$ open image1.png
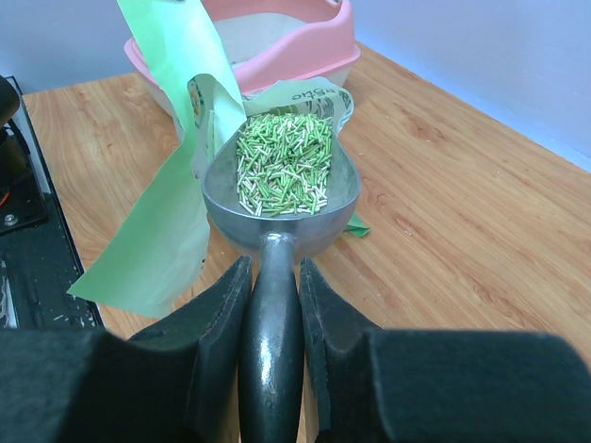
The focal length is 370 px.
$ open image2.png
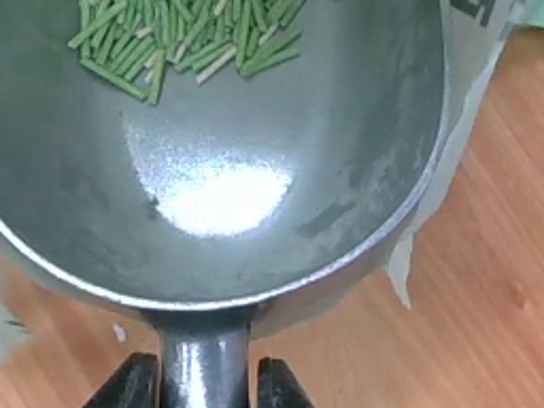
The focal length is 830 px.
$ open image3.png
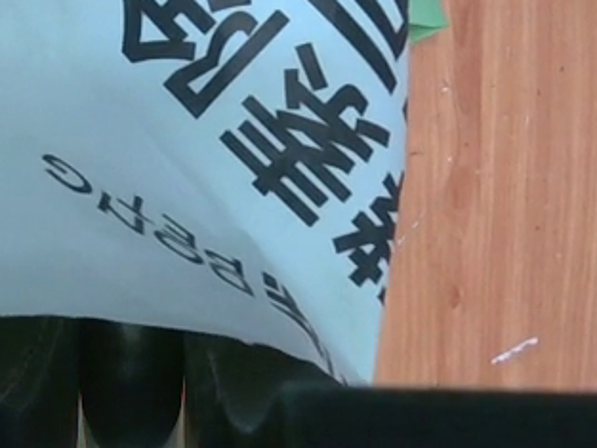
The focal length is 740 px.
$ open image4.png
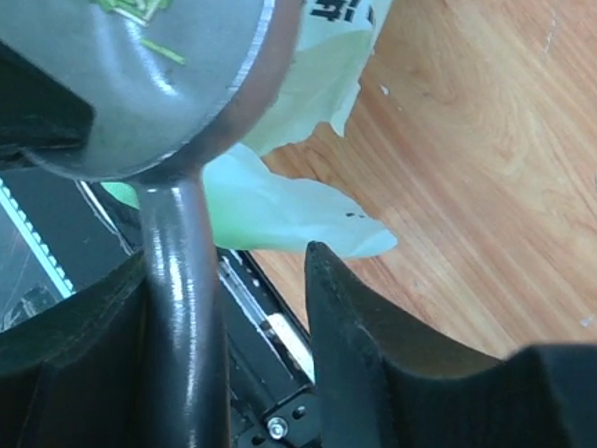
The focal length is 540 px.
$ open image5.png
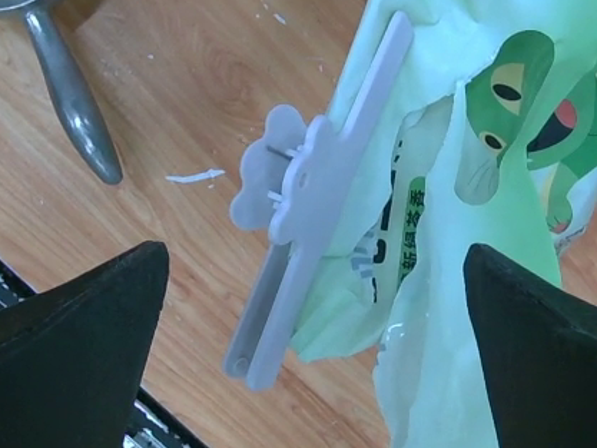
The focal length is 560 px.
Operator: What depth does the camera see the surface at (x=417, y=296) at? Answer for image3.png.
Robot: 334 mm
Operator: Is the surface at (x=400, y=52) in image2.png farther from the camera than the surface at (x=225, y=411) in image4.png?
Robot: yes
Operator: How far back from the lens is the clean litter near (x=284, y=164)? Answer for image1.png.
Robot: 229 mm
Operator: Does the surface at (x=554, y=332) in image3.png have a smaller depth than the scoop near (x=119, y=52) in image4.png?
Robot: no
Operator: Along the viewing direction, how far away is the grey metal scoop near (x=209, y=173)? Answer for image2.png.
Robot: 162 mm
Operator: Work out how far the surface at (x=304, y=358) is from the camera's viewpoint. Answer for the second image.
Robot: 279 mm
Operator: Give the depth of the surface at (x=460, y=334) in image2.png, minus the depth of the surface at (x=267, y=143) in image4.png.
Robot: 70 mm
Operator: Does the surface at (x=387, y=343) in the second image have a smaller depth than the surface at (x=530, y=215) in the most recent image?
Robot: no
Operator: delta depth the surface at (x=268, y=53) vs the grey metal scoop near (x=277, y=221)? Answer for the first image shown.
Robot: 353 mm
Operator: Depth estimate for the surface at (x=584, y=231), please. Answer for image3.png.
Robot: 369 mm
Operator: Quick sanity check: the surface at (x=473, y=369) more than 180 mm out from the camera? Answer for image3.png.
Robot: yes
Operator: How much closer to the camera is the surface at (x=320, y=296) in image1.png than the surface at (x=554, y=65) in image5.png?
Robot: 105 mm
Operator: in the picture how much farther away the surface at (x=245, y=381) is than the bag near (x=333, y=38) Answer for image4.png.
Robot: 209 mm
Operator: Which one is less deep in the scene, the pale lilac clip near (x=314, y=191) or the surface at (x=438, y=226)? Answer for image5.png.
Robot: the pale lilac clip near (x=314, y=191)
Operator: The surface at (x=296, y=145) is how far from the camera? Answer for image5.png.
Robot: 187 mm
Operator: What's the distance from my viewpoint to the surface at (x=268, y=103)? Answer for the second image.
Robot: 168 mm
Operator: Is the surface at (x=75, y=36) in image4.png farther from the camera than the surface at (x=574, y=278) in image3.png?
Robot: no
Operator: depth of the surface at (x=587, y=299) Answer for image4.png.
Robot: 345 mm
